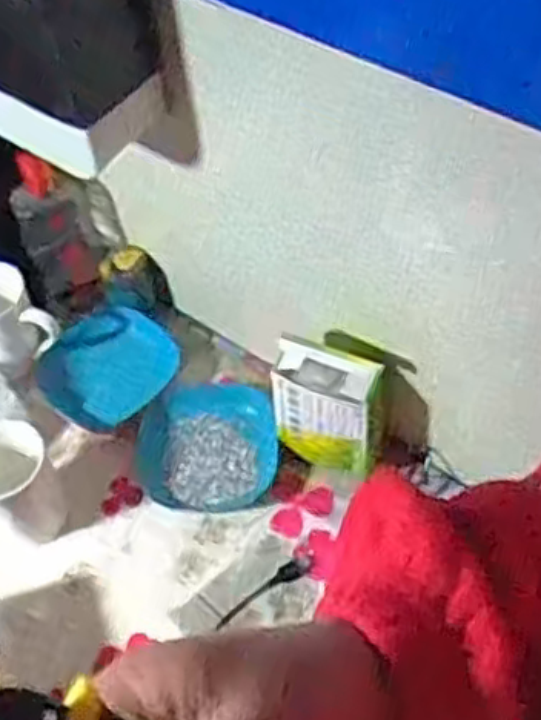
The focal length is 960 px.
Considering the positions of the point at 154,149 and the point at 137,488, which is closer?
the point at 154,149

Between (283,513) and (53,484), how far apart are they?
22.8 cm

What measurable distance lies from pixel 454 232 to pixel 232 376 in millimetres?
322

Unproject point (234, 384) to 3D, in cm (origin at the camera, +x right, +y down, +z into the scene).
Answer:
(-3.8, 2.5, 101.6)

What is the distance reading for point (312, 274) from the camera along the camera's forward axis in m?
0.888

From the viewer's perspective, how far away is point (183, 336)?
41.61 inches

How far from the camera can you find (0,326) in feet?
3.253

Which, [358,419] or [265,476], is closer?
[358,419]

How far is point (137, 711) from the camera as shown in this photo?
291 mm

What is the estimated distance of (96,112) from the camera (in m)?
0.827

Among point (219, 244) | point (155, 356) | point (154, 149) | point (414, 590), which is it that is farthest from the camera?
point (155, 356)

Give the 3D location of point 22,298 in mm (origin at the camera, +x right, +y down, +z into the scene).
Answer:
(-255, -63, 985)

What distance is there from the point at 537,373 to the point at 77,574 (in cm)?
46.7

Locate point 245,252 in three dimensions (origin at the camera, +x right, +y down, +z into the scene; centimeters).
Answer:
(-2.4, -10.2, 90.6)

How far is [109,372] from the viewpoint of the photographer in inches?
39.86

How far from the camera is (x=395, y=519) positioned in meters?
0.339

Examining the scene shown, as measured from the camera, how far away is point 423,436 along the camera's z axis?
0.953m

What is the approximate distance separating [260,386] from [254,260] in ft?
0.527

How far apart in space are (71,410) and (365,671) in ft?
2.496

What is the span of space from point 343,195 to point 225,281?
8.17 inches

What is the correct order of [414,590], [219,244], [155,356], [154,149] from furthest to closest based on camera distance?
[155,356] > [219,244] > [154,149] > [414,590]

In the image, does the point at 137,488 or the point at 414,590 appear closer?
the point at 414,590

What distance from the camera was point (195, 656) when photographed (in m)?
0.298
